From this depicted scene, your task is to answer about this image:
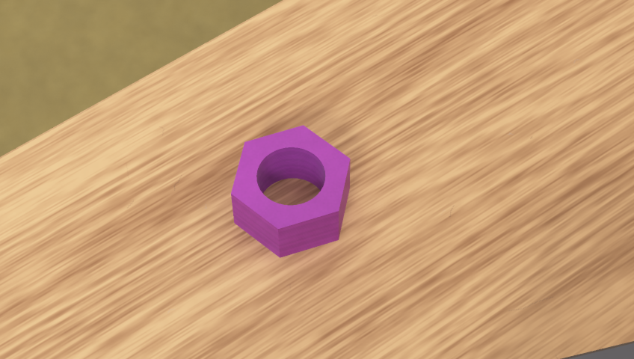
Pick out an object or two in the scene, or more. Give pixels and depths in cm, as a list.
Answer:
- nut (289, 162): 44.1 cm

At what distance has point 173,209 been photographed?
17.43 inches

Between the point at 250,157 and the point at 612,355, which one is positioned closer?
the point at 612,355

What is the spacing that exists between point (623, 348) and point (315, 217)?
13.2 cm

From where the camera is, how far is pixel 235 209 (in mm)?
432

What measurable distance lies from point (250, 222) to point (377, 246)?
39 mm

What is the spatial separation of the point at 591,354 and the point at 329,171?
138 millimetres

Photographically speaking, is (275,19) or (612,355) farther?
(275,19)

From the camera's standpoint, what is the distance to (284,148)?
1.424 feet

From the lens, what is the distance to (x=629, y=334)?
0.418 metres

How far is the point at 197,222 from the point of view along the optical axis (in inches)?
17.32

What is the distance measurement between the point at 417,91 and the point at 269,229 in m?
0.076

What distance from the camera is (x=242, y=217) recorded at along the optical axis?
0.431 meters

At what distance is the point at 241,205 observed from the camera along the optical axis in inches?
16.77

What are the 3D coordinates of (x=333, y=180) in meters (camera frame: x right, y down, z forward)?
(0.005, 0.000, 0.427)

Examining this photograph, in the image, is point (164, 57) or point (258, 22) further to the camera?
point (164, 57)

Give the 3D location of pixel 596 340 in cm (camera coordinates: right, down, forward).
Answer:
(8.0, 4.6, 41.7)

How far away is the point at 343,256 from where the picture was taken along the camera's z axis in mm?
433
